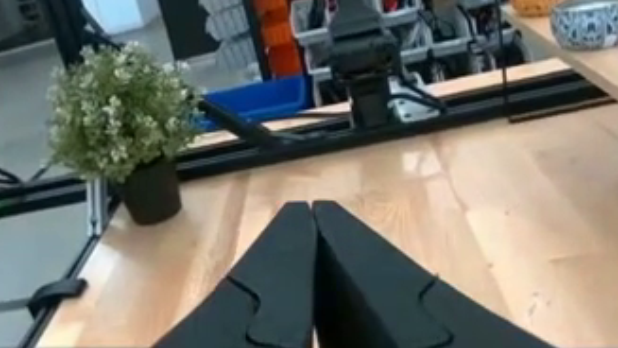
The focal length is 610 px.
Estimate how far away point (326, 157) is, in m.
0.814
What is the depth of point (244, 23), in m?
2.975
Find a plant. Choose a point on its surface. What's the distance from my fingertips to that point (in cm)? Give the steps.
Where the fingertips would meet: pixel (307, 226), depth ≈ 10.9 cm
Plant: pixel (121, 95), depth ≈ 66.8 cm
Ahead = object depth − fingertip depth = 66.8 − 10.9 = 55.9 cm
Right of the fingertips ≈ -14.8 cm
Down from the fingertips ≈ -4.8 cm
Distance = √(ahead² + right² + down²) = √(55.9² + (-14.8)² + (-4.8)²) = 58.0 cm
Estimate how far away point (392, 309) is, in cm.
6.6
